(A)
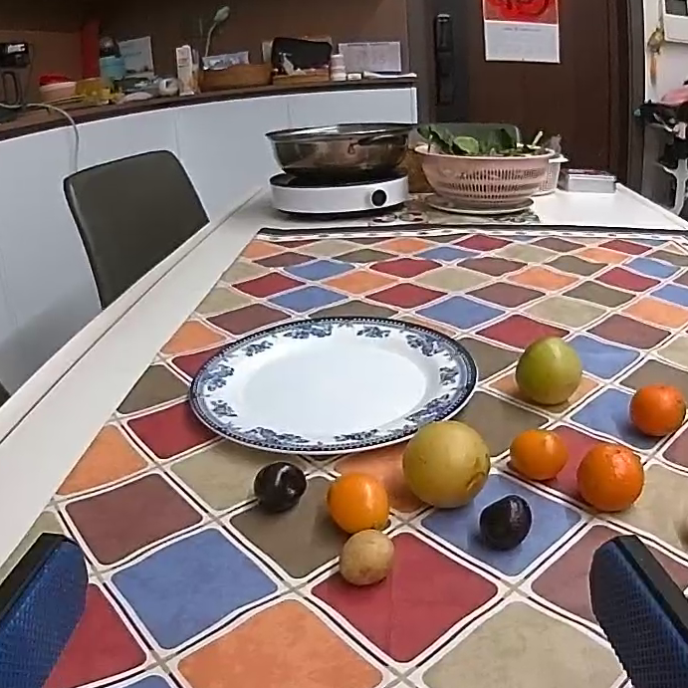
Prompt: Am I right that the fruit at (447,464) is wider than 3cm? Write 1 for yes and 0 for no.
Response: 1

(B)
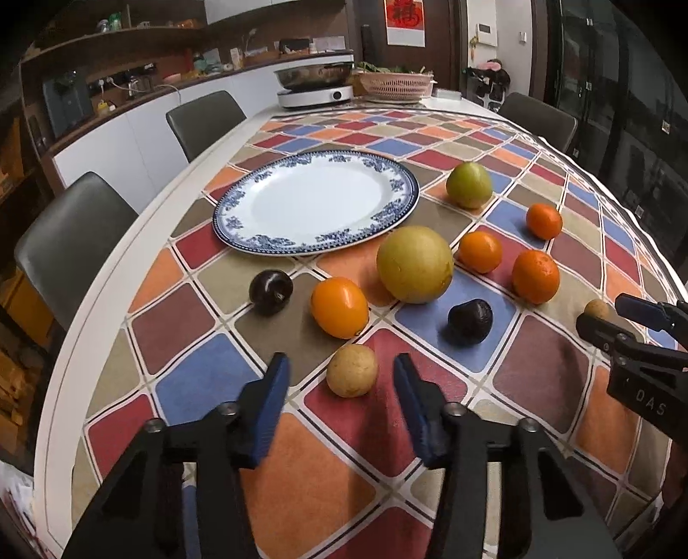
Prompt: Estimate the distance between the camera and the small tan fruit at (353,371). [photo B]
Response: ~12.3cm

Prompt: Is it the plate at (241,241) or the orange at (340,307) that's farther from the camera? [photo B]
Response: the plate

